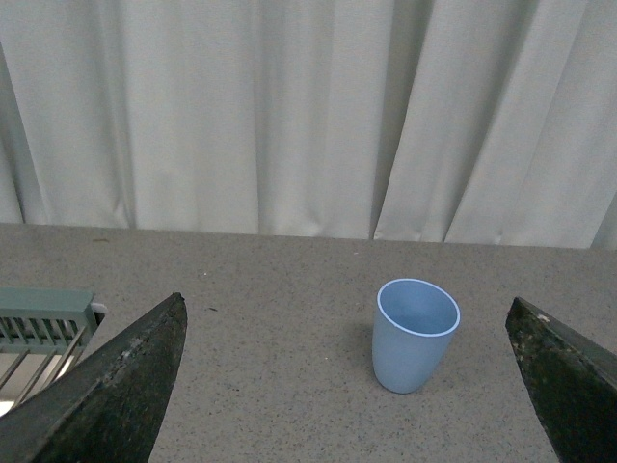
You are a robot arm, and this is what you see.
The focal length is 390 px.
rack (x, y): (43,318)
depth at the spot at pixel (303,323) (m): 0.484
